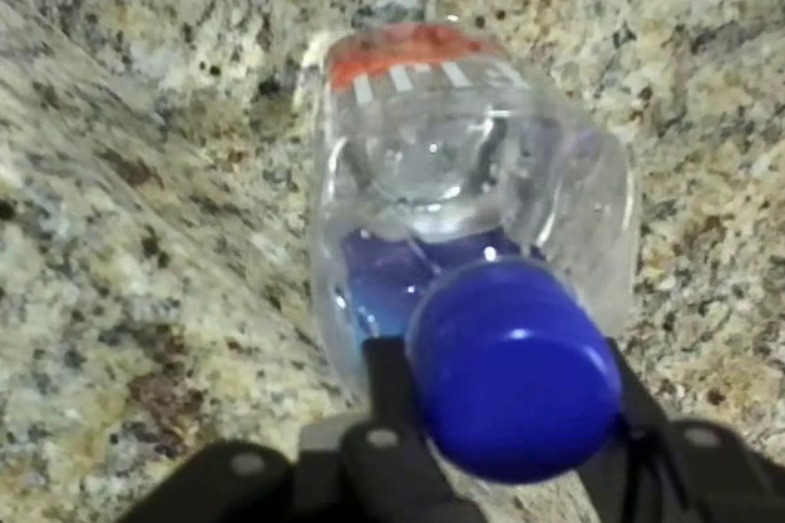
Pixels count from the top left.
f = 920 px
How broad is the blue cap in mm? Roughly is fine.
about 29 millimetres
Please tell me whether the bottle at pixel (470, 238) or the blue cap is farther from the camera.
the bottle
